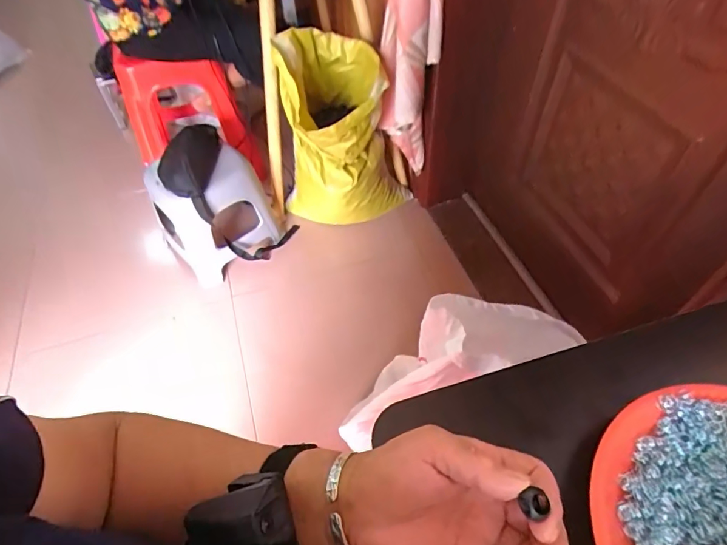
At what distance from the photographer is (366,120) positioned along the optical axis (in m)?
1.127

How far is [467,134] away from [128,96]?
3.562 feet

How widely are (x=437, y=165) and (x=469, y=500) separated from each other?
4.224ft

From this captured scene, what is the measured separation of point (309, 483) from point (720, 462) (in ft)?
0.845

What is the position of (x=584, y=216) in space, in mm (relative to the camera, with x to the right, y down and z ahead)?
(540, -137, 1072)

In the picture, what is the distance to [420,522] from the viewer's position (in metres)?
0.254

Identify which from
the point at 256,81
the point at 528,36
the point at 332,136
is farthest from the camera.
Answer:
the point at 256,81

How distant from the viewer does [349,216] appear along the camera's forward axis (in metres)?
1.417

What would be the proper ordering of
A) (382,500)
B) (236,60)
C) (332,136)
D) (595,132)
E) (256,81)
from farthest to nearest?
1. (256,81)
2. (236,60)
3. (332,136)
4. (595,132)
5. (382,500)

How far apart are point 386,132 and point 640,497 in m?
1.230

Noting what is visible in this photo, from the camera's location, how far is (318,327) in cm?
132.2

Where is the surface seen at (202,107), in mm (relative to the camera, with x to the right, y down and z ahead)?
(-575, -593, 1570)

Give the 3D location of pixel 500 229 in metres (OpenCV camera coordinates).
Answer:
(0.453, -0.142, 1.452)

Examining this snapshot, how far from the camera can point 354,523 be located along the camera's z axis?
0.834 feet

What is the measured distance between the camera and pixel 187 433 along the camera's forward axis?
1.118ft

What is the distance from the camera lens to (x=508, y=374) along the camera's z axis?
35.2cm

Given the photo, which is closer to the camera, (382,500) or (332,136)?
(382,500)

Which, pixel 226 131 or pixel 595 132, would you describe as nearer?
pixel 595 132

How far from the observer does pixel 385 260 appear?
1.386m

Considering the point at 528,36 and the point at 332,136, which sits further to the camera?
the point at 528,36

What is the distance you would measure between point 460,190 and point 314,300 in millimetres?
659

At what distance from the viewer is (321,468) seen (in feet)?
0.903

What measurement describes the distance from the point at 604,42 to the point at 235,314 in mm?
1168
